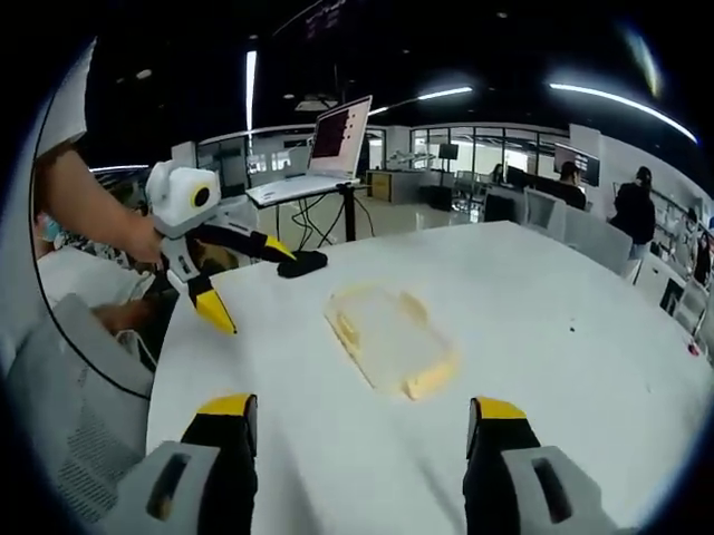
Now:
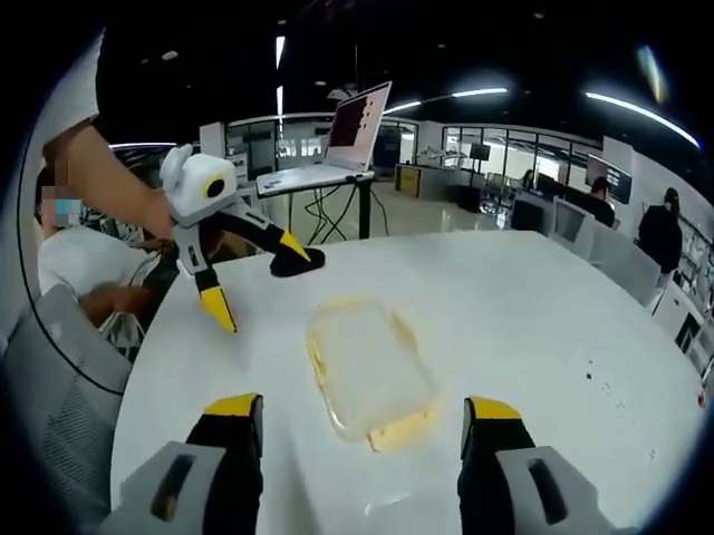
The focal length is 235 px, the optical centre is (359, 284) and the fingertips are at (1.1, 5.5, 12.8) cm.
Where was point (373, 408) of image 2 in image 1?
[402, 366]
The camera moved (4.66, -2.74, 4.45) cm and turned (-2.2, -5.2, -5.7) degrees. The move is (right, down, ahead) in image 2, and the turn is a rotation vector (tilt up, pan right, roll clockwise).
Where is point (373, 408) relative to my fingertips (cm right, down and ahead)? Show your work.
In image 1: (402, 366)
Lens distortion: too large to triangulate
Estimated depth ~ 19.3 cm
Right of the camera ~ 1.3 cm
Down from the camera ~ 11.3 cm
From the fingertips = (right, down, depth) - fingertips = (1.3, 11.3, 19.3) - (1.1, 5.5, 12.8) = (0.2, 5.8, 6.5) cm
Between the fingers? no
